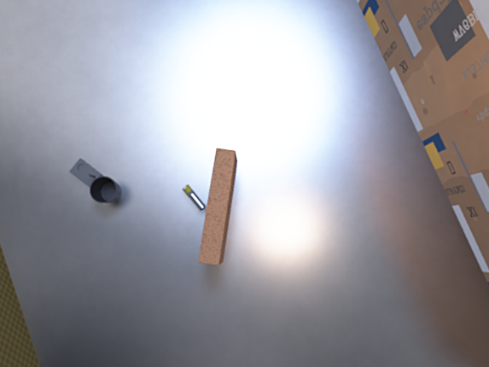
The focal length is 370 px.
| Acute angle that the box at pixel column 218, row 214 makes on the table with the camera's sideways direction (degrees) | 82 |
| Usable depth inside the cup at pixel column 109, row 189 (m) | 0.044 |
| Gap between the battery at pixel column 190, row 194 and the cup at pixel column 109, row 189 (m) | 0.138 |
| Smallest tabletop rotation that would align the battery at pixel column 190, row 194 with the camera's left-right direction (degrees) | 50 |
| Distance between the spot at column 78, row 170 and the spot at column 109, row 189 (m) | 0.085 |
